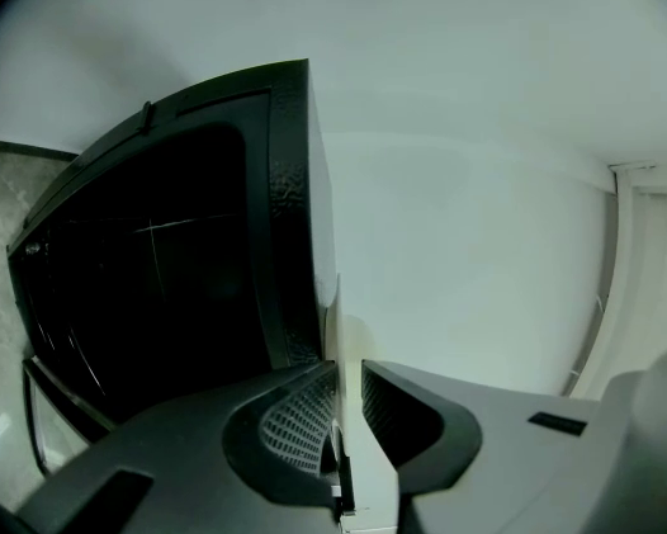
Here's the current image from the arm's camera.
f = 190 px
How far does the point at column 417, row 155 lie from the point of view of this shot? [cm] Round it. 50
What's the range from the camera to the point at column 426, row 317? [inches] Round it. 25
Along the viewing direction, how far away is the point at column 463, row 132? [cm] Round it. 46
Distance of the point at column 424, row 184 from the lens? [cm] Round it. 53
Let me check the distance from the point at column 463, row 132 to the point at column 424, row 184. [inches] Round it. 9
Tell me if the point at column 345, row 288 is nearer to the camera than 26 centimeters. No.
